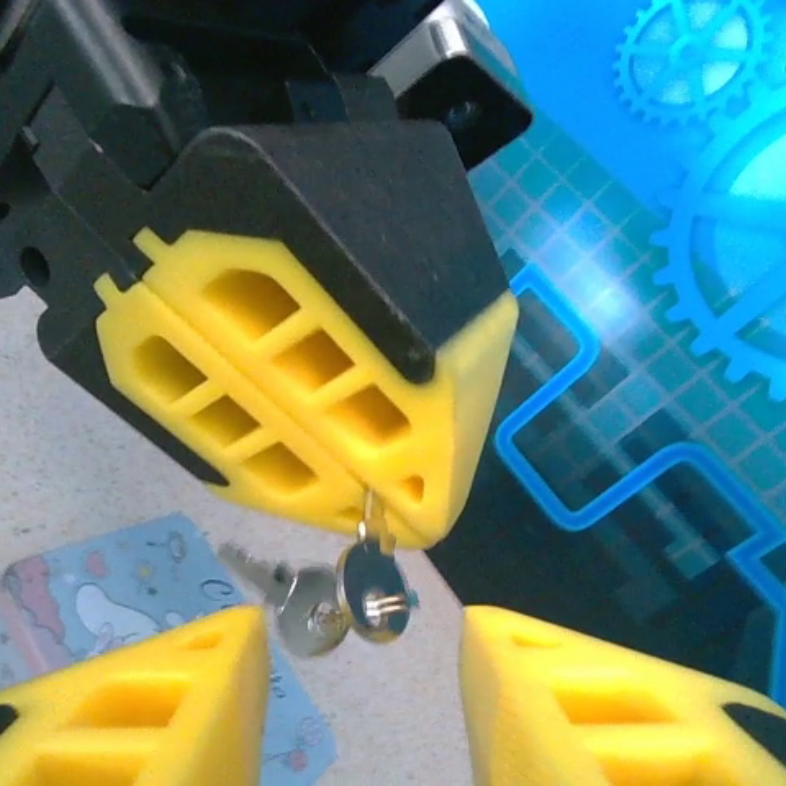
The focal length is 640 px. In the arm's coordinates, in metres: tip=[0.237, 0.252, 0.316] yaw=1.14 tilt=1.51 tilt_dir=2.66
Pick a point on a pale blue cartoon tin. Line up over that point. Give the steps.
Pale blue cartoon tin: at (74, 614)
Going straight down, the gripper lands at: (363, 637)
Offset right in the picture ≈ 0.001 m
Offset up in the picture ≈ 0.154 m
Picture right, in the arm's axes = (cos(yaw), sin(yaw)) = (cos(1.14), sin(1.14)) = (0.418, 0.909)
Picture up, in the arm's axes = (-sin(yaw), cos(yaw)) = (-0.909, 0.418)
Move = offset right × picture right + offset up × picture up = 0.001 × (0.418, 0.909) + 0.154 × (-0.909, 0.418) = (-0.140, 0.065) m
New position = tip + move = (0.237, 0.252) + (-0.140, 0.065) = (0.097, 0.317) m
Distance to move = √((-0.140)² + 0.065²) = 0.154 m
Lined up already (within 0.02 m)? 0.154 ≥ 0.02, so no
